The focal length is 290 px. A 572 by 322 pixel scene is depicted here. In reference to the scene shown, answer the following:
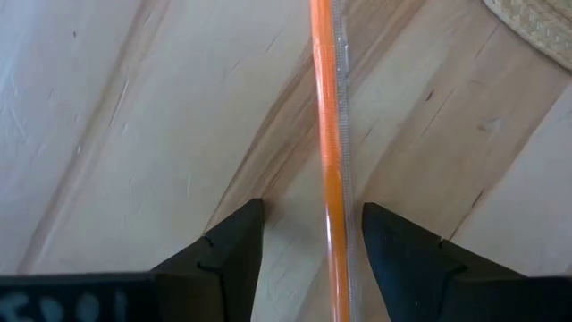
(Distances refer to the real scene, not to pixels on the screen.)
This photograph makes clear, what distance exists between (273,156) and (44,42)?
95 millimetres

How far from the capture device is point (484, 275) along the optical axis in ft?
0.190

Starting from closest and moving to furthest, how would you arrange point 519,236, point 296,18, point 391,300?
1. point 391,300
2. point 296,18
3. point 519,236

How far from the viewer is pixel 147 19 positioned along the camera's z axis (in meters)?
0.106

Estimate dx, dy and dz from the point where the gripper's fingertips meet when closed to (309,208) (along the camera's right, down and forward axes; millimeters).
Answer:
(-1, 0, 12)

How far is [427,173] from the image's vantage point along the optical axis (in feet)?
0.399

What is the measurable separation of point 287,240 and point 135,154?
72 millimetres

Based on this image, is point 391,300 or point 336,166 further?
point 336,166

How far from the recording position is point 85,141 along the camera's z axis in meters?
0.113

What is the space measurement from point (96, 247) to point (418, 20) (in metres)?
0.161

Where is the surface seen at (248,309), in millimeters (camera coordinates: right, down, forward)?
(-12, 44, 87)

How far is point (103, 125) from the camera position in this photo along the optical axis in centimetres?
11.3

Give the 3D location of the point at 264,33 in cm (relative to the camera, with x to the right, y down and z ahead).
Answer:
(-0.9, -4.9, 10.9)

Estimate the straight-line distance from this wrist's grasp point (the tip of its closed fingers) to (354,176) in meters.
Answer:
0.024

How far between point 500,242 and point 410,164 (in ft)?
0.198

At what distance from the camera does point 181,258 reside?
0.209 ft

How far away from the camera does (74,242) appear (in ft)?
0.398

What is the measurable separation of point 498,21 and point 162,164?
0.145 meters

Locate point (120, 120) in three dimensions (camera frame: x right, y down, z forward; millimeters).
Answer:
(-66, -17, 113)

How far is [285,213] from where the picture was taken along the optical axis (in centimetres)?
12.2

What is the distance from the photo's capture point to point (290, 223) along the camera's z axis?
0.123m

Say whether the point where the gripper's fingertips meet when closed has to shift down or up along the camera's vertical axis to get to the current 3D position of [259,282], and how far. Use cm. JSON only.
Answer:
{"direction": "down", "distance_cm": 3.4}

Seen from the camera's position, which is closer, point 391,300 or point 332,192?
point 391,300

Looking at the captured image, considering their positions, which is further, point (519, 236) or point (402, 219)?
point (519, 236)

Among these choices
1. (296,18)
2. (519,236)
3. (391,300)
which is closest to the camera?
(391,300)

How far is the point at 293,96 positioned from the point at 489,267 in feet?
0.272

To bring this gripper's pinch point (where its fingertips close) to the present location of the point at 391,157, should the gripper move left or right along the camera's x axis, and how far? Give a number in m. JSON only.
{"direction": "right", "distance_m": 0.032}
